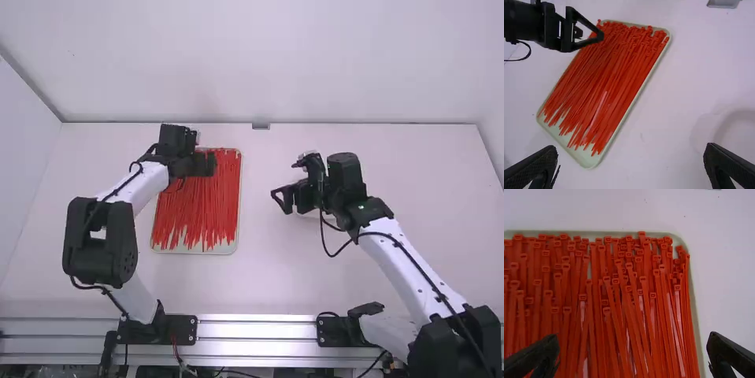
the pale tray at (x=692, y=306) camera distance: 21.8 centimetres
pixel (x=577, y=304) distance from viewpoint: 18.6 centimetres
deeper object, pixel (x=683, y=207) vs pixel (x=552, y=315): Pixel (x=683, y=207)
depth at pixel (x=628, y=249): 20.9 centimetres
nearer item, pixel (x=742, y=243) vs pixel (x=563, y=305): Pixel (x=563, y=305)
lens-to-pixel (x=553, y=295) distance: 18.3 centimetres
